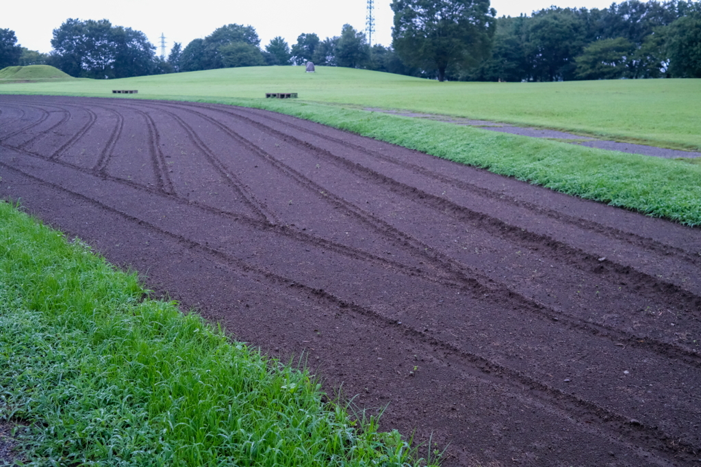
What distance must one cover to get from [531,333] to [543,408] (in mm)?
1020

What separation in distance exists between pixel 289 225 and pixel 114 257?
2268 mm

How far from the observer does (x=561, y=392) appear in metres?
3.52

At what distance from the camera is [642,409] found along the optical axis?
334cm

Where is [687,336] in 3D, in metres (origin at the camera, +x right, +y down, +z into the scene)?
(2.79, 0.85, 4.26)

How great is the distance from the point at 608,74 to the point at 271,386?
7308 cm

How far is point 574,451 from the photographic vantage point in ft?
9.77

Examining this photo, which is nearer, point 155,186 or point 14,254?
point 14,254

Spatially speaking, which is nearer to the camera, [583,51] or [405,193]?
[405,193]

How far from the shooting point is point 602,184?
28.0ft

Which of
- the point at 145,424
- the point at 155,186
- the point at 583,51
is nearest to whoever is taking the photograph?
the point at 145,424

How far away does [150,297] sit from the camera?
4734 millimetres

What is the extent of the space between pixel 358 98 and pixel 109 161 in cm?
1932

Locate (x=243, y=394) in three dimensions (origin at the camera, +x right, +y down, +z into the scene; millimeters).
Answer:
(-664, 997, 3184)

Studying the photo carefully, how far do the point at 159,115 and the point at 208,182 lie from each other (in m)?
12.5

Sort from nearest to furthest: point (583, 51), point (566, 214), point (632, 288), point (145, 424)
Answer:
point (145, 424) < point (632, 288) < point (566, 214) < point (583, 51)

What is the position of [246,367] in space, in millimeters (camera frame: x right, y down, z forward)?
(-691, 893, 3422)

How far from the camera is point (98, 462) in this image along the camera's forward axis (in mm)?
2590

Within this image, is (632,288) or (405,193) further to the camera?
(405,193)

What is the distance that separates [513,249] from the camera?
619cm

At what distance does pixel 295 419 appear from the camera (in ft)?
9.77

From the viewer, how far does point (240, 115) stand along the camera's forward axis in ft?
65.6

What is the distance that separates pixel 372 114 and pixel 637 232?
38.8ft
